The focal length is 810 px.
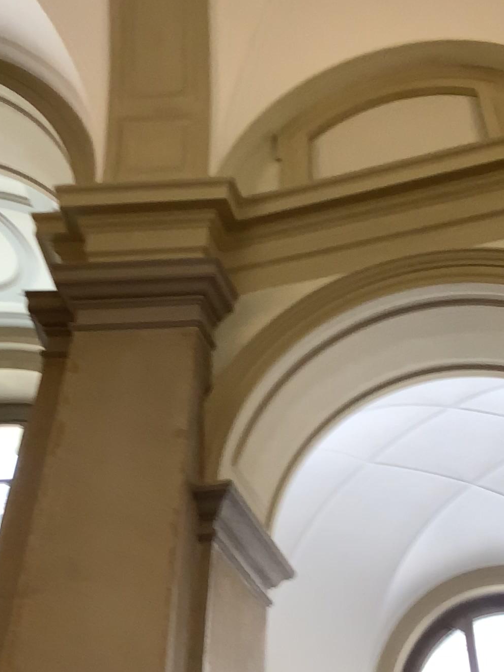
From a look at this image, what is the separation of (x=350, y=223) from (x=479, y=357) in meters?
0.86

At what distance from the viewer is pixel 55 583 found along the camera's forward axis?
2814mm

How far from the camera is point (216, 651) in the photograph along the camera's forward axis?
297 cm

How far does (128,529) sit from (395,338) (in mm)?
1514

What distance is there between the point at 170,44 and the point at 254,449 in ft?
7.36

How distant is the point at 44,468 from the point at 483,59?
9.51ft

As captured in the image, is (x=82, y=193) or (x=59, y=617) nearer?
(x=59, y=617)

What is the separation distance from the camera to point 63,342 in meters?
3.58

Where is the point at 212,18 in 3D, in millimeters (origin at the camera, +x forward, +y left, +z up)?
(4409, 208, 1696)

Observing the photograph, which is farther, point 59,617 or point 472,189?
point 472,189

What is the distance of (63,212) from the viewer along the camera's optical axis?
399 centimetres

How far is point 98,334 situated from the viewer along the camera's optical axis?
139 inches

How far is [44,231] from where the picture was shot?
403 centimetres

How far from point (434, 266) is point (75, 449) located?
1675mm

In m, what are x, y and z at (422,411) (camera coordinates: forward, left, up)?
(4.63, -0.98, -0.43)

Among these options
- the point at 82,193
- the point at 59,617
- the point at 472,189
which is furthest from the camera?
the point at 82,193

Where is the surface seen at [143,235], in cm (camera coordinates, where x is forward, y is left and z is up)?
(387, 51, 47)

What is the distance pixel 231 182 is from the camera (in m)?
4.16

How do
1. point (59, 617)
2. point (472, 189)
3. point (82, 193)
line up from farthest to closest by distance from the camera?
point (82, 193) > point (472, 189) > point (59, 617)

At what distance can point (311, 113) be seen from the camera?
4.44 m

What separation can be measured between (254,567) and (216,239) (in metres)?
1.56

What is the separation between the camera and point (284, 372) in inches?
141
